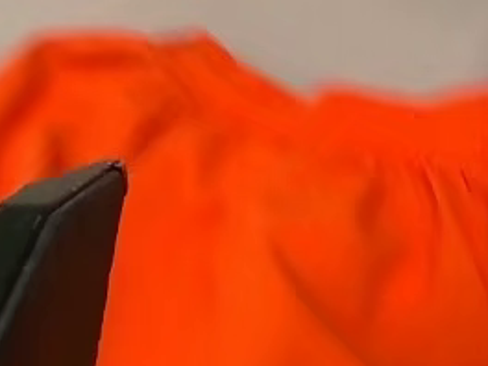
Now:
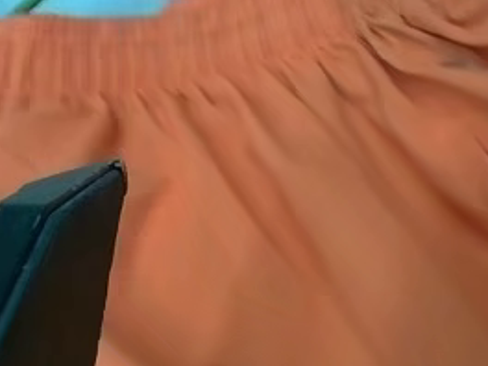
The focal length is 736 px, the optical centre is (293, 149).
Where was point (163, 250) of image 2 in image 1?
[414, 301]
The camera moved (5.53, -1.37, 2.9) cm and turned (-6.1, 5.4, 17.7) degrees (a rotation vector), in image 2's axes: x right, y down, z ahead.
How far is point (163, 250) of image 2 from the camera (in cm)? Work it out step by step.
Match in image 1: (414, 301)
Lens distortion: small
Corrected for the turn = (414, 301) rotated by (6.1, -5.4, -17.7) degrees = (371, 188)
Parallax in x = 371 - 163 = 208 px
Pixels from centre = 371 - 293 = 78 px
Depth = (focal length * move right - pixels from centre * move ahead) / parallax = (736 * 5.53 - 78 * 2.9) / 208 = (4070.08 - 226.2) / 208 = 3843.88 / 208 = 18.5 cm
